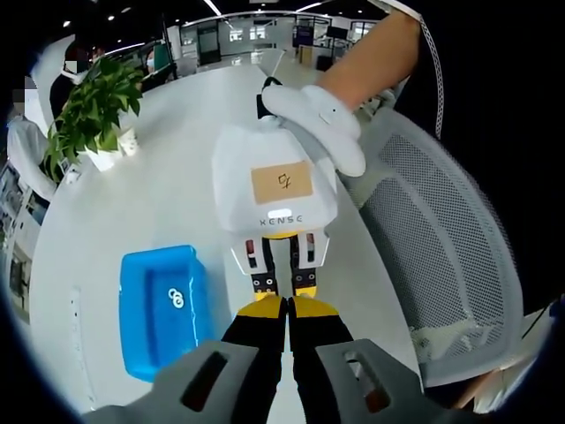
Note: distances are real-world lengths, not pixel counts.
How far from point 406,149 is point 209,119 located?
0.52 metres

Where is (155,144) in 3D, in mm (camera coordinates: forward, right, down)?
(420, -382, -200)

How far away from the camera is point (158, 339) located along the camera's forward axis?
161 mm

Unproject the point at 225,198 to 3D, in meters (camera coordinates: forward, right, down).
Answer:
(0.088, -0.030, -0.007)

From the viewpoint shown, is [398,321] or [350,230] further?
[350,230]

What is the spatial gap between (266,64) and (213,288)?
1.25 meters

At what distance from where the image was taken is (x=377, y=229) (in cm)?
29.1

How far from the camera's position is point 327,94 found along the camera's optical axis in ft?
0.24

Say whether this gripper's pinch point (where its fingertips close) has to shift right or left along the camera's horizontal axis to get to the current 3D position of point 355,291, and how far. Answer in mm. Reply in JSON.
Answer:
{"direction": "right", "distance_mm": 87}

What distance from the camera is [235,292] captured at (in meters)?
0.21

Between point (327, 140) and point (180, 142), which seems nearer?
point (327, 140)

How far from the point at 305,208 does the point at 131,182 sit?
1.503ft

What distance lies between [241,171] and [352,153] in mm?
53

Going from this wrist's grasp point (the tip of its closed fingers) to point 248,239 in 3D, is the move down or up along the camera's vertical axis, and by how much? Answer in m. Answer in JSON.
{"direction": "up", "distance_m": 0.036}

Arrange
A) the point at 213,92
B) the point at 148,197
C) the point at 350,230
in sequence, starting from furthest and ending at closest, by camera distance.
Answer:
the point at 213,92
the point at 148,197
the point at 350,230

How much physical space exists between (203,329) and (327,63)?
201.54 inches

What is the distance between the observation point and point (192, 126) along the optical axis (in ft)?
1.52

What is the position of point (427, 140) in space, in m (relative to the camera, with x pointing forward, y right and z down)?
(0.201, 0.207, -0.107)

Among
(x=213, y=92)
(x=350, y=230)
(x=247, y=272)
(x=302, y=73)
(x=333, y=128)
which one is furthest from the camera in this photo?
(x=302, y=73)

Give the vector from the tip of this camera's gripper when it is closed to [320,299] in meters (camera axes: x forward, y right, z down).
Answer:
(0.098, 0.038, 0.049)

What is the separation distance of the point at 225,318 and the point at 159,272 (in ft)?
0.40

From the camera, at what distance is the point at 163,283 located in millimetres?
210

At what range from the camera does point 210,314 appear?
19.5 cm

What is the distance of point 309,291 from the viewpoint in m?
0.17

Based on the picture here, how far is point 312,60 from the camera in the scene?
3.48 metres

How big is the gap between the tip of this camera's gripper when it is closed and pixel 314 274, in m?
0.06

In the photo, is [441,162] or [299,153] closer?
[299,153]
